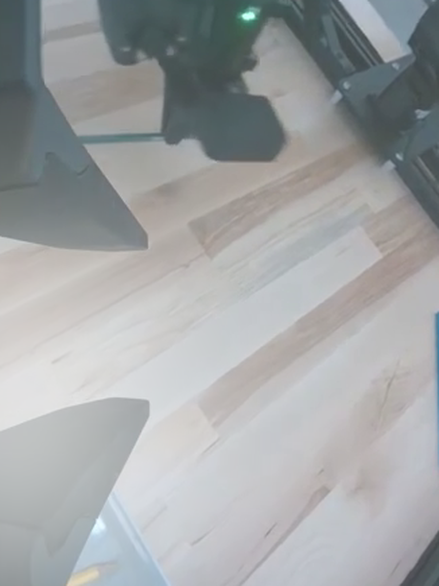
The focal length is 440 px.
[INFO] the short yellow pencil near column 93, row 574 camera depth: 28.9 cm.
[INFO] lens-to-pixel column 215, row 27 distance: 27.0 cm.
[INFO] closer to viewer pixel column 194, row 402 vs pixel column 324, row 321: Pixel column 194, row 402.
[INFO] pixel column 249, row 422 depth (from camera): 36.6 cm.
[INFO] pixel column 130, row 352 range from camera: 34.7 cm.
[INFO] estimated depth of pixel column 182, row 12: 25.9 cm.
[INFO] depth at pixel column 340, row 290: 44.6 cm.
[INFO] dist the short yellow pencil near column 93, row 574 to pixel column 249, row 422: 15.4 cm.
